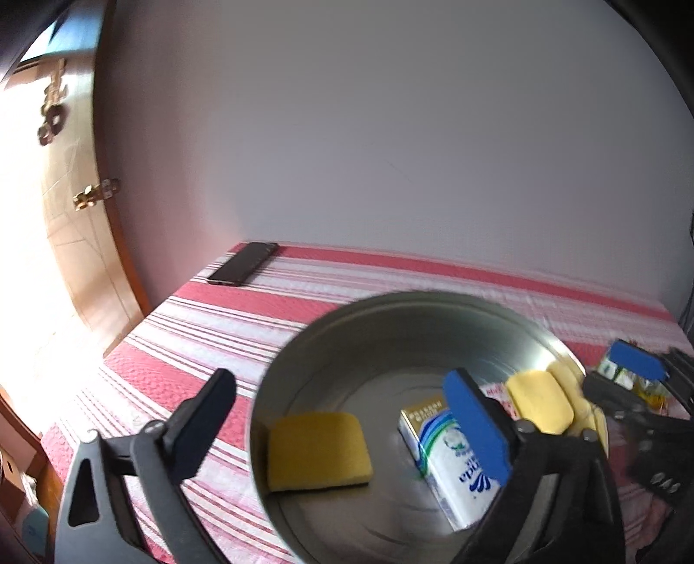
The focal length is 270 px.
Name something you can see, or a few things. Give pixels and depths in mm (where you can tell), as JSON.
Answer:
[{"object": "wooden door", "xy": [78, 217]}, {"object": "lone sponge", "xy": [319, 451], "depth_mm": 151}, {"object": "dark phone", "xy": [243, 268], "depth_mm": 439}, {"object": "tissue pack", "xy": [455, 469], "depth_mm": 135}, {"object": "basin", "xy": [390, 312], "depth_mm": 252}, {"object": "striped worktop", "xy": [208, 346], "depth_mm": 288}]

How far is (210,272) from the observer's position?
0.45m

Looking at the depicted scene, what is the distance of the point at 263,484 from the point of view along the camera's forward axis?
11.9 centimetres

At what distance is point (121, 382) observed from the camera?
227 mm

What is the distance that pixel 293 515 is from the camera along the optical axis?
134 mm

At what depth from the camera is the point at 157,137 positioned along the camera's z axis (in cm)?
46.7

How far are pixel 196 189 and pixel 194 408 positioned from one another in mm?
615

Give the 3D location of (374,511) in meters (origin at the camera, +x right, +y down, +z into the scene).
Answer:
(0.023, 0.146, 0.138)

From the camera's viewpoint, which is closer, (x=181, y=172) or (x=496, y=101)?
(x=496, y=101)

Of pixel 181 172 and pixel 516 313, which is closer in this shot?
pixel 516 313

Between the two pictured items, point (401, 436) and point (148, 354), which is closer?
point (401, 436)

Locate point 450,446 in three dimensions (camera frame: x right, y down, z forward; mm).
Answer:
(74, 100, 149)

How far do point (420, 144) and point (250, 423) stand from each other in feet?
1.47

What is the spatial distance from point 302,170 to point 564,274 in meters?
0.57

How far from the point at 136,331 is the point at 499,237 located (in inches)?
24.65

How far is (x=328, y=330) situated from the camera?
0.23 meters

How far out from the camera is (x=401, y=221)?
465mm

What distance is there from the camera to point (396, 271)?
42.9 cm
